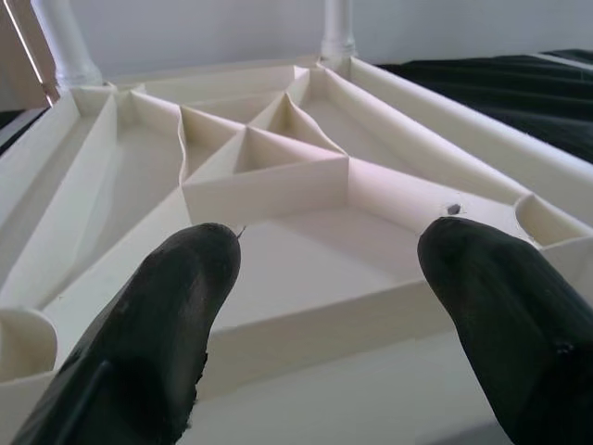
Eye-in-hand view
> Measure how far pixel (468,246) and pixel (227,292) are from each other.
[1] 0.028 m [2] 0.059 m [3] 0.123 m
[2] 0.059 m
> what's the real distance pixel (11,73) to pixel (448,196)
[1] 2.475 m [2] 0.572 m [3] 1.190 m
[2] 0.572 m
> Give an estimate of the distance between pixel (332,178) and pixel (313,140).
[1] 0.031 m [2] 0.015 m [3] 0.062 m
[3] 0.062 m
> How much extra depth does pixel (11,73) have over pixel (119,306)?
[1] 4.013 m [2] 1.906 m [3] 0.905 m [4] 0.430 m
[4] 0.430 m
